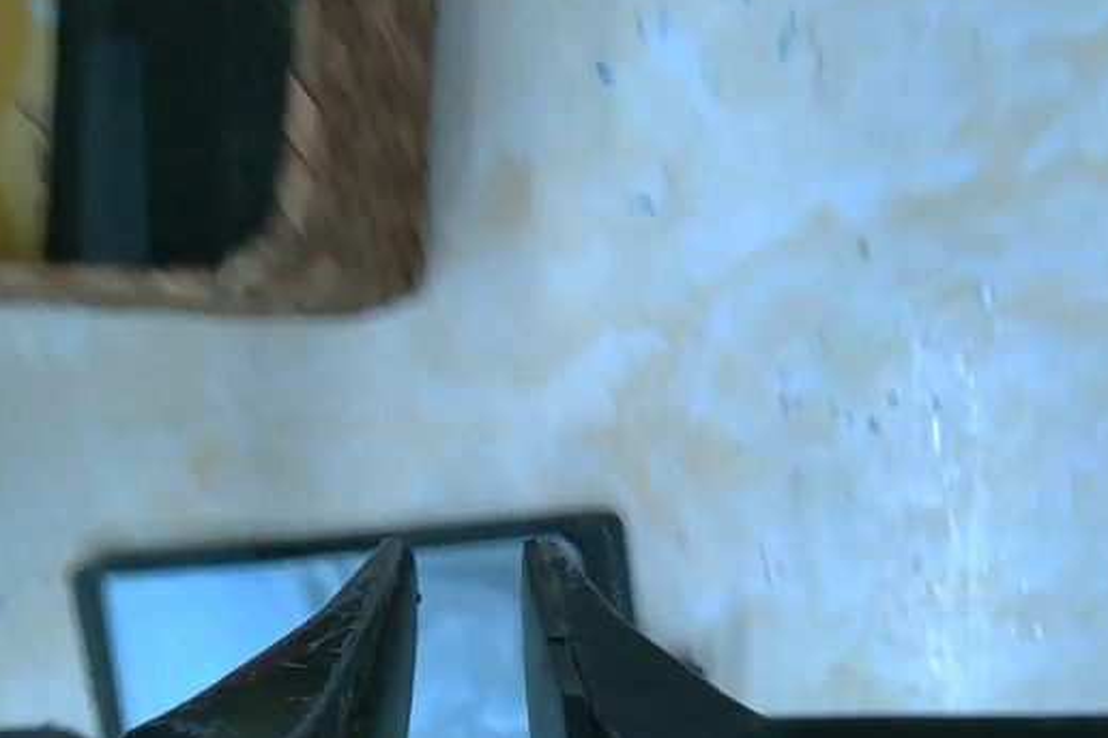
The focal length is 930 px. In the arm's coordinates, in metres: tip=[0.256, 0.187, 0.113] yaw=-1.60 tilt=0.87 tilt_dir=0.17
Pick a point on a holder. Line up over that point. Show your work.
Holder: at (211, 640)
Where the gripper would land: (561, 499)
Offset right in the picture ≈ -0.100 m
Offset up in the picture ≈ -0.042 m
Picture right, in the arm's axes = (cos(yaw), sin(yaw)) = (cos(-1.60), sin(-1.60)) = (-0.029, -1.000)
Picture up, in the arm's axes = (-sin(yaw), cos(yaw)) = (1.000, -0.029)
Move = offset right × picture right + offset up × picture up = -0.100 × (-0.029, -1.000) + (-0.042) × (1.000, -0.029) = (-0.039, 0.101) m
New position = tip + move = (0.256, 0.187) + (-0.039, 0.101) = (0.217, 0.288) m
Distance to move = √((-0.039)² + 0.101²) = 0.108 m
Already lined up (within 0.02 m)? 0.108 ≥ 0.02, so no
